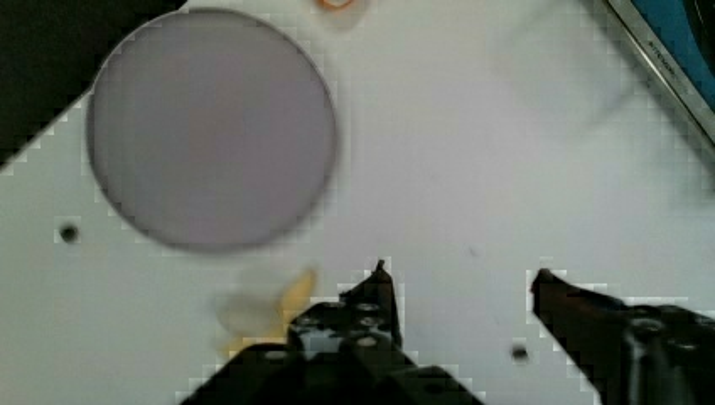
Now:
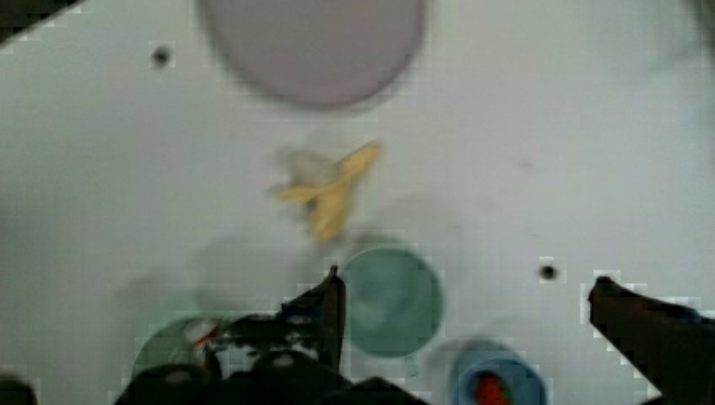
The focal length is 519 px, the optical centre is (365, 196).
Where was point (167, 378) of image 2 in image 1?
on the gripper
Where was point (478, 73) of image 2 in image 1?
out of view
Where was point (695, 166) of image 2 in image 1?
out of view
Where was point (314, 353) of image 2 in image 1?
on the gripper
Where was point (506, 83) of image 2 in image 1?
out of view
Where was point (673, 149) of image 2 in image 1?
out of view
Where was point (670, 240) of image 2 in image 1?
out of view
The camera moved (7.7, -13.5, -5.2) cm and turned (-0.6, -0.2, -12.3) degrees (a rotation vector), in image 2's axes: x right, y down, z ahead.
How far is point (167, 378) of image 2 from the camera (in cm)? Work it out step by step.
In image 1: it moves with the camera, so can't triangulate
Estimated depth ≈ 9.5 cm
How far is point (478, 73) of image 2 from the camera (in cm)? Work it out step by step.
In image 1: out of view, so can't triangulate
Estimated depth ≈ 59.5 cm
